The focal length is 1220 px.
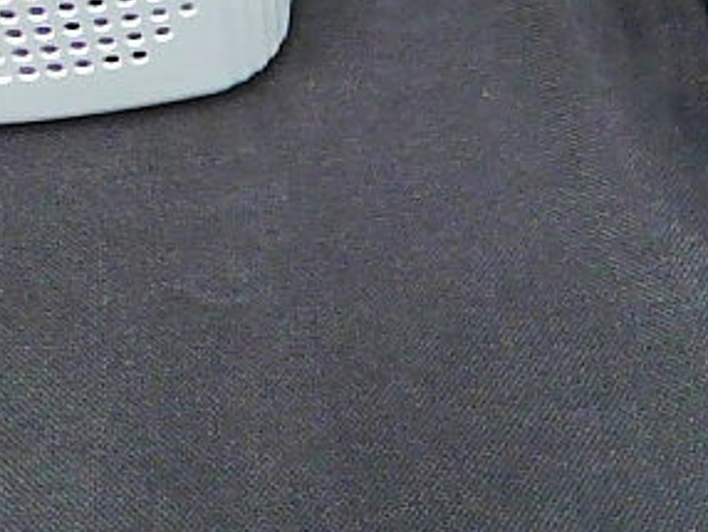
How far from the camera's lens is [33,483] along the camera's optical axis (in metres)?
0.375

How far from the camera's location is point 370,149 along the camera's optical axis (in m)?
0.436

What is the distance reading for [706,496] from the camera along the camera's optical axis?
1.214ft

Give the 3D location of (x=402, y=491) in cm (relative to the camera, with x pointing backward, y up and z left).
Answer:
(-37.2, -6.4, -1.3)

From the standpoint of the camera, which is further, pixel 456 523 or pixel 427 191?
pixel 427 191

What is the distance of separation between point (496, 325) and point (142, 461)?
0.388 feet

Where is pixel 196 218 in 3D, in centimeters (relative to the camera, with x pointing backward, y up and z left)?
(-42.3, 1.6, 5.4)

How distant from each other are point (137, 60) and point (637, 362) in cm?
19.2

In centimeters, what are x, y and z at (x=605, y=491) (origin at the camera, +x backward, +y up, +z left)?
(-37.1, -6.3, -7.1)

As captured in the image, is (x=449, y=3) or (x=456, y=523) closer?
(x=456, y=523)

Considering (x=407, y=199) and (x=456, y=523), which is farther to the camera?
(x=407, y=199)

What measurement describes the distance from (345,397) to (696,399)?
10.5 cm

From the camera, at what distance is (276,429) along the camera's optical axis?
383mm

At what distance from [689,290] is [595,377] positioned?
0.148 ft

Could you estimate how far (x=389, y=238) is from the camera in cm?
41.7

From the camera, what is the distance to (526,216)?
420 millimetres

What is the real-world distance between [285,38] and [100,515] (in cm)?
19.1

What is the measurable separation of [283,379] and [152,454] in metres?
0.046

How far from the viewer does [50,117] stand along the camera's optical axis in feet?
1.464

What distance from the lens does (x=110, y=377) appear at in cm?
39.2

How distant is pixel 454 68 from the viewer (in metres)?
0.455
